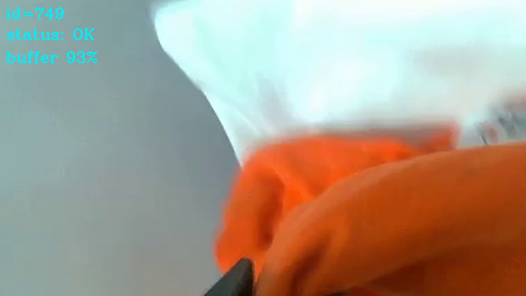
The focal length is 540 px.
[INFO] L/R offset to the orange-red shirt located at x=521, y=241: Right 6.0cm.
